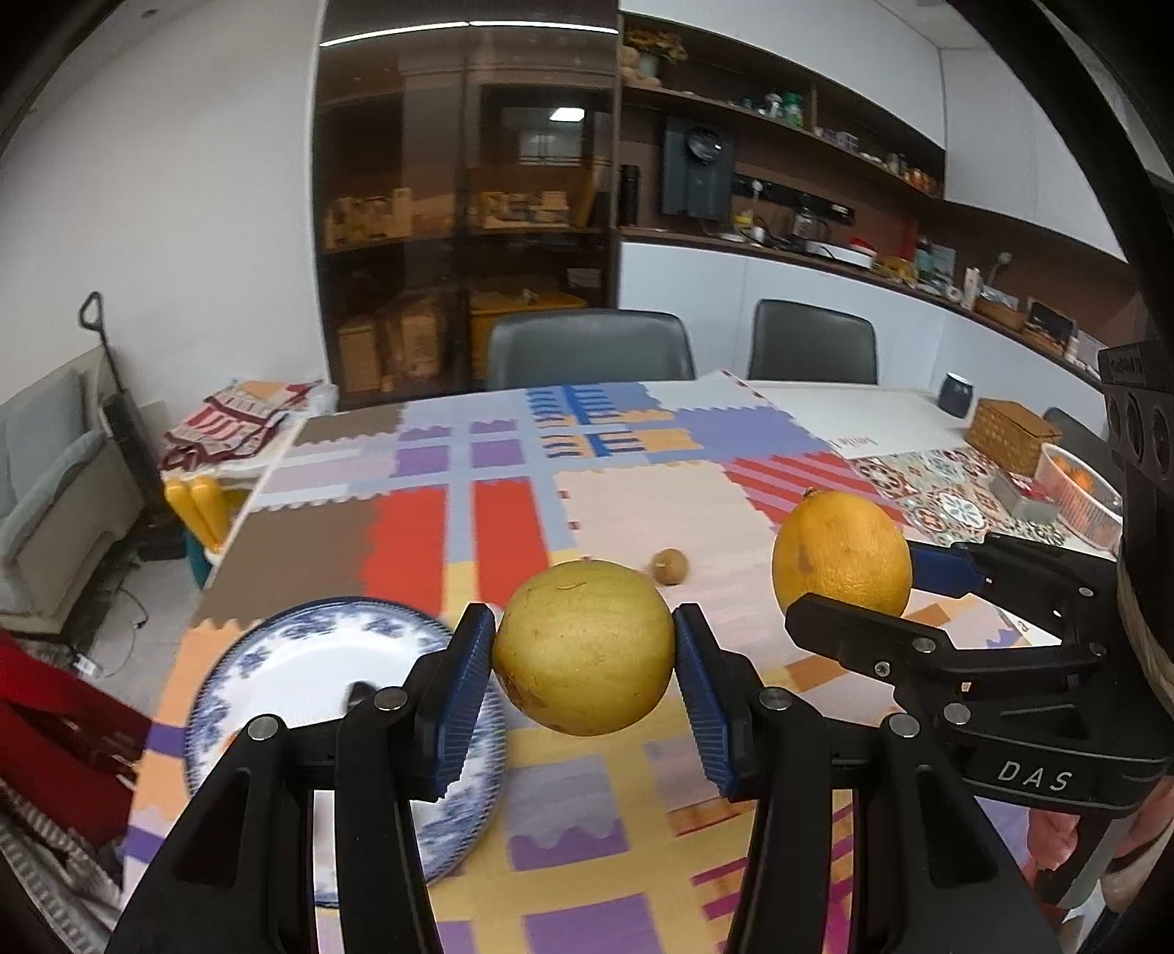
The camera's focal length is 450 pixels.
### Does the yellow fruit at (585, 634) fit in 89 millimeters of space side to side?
Yes

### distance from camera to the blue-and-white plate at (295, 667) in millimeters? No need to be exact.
254 millimeters

